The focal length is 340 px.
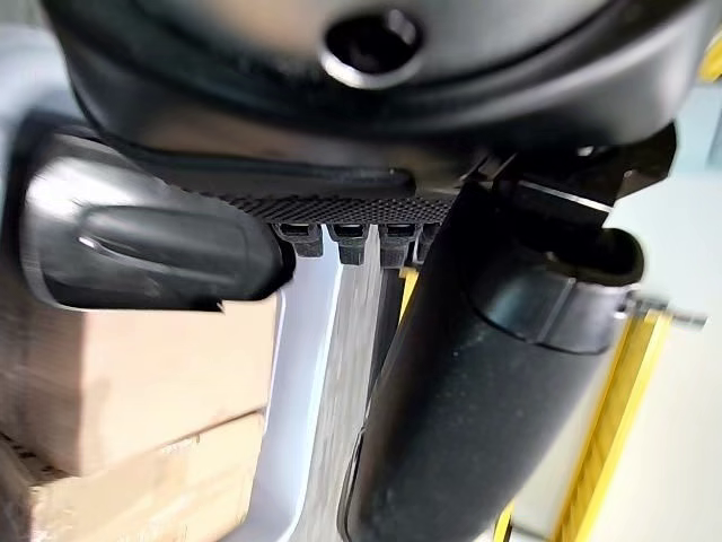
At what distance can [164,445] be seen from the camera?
40.1cm

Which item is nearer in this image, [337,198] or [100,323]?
[337,198]

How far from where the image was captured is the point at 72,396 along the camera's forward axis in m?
0.316

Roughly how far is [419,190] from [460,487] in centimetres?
6.5

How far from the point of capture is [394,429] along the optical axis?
7.7 centimetres

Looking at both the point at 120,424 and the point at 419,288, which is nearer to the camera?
the point at 419,288

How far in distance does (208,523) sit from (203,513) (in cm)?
2.0

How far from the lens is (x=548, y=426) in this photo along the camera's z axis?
68mm

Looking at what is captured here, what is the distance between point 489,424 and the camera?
0.225 ft

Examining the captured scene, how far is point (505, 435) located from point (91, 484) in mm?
440

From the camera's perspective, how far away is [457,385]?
0.066 meters

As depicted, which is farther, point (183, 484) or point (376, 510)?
point (183, 484)

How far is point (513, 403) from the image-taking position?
0.066 m

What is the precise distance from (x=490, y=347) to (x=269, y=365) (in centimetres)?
51.0

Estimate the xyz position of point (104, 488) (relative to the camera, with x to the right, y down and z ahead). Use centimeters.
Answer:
(-27.8, 21.0, 34.7)

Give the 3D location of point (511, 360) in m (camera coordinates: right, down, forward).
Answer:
(0.024, 0.014, 0.061)

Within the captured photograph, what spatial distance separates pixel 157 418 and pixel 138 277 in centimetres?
16.5

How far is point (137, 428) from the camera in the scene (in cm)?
36.6

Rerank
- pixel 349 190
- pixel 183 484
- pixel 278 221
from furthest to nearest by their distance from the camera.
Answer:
pixel 183 484 → pixel 278 221 → pixel 349 190

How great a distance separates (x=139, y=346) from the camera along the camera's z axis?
351 millimetres

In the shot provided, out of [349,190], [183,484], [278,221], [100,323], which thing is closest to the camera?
[349,190]

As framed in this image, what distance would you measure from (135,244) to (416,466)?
362 mm

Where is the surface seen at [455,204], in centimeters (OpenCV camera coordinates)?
(1.5, -1.5, 6.6)
